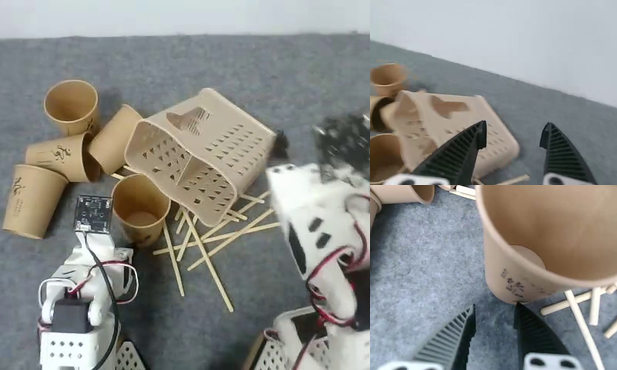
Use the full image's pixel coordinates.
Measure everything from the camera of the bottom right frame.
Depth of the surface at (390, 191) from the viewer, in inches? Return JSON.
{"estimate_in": 4.9}
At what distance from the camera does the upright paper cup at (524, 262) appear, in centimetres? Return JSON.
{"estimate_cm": 5.2}
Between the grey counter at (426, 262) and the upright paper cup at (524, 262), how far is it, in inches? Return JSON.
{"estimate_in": 4.5}
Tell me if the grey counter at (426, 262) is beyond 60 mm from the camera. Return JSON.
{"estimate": true}
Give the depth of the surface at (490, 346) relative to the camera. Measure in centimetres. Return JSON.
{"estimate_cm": 13.2}
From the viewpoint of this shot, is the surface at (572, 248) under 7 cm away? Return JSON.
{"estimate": false}
